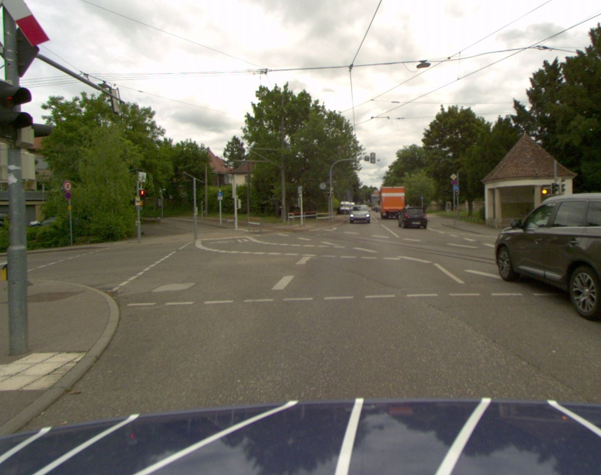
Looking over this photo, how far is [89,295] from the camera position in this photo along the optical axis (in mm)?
9353

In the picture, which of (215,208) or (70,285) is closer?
(70,285)

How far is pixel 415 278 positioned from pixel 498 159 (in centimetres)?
2030

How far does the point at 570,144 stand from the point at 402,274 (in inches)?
853

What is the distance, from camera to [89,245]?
23.6 meters

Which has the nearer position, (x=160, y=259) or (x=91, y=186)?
(x=160, y=259)

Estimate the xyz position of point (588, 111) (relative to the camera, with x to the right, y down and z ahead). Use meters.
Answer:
(17.00, -7.35, 19.20)

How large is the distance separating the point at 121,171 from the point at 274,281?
63.7 feet

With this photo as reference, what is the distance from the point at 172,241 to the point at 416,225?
48.8ft

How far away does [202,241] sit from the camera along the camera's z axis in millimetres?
21370

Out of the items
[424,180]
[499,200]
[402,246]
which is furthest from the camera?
[424,180]

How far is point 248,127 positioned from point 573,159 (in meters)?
31.4

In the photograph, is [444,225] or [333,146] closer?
[444,225]

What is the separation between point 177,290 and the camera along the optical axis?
910 cm

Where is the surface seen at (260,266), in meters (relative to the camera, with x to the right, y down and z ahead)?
(-1.03, 0.82, 11.33)

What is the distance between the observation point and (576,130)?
1845 cm

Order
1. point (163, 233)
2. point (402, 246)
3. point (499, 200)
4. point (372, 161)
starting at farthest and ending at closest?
point (372, 161) > point (163, 233) > point (499, 200) > point (402, 246)

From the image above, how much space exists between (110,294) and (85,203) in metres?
17.0

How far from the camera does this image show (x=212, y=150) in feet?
272

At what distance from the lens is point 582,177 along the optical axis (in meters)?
21.4

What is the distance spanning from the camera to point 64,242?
76.1 ft

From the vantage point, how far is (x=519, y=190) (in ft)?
76.9

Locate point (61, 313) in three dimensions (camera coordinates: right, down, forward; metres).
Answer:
(-4.09, 1.31, 7.53)
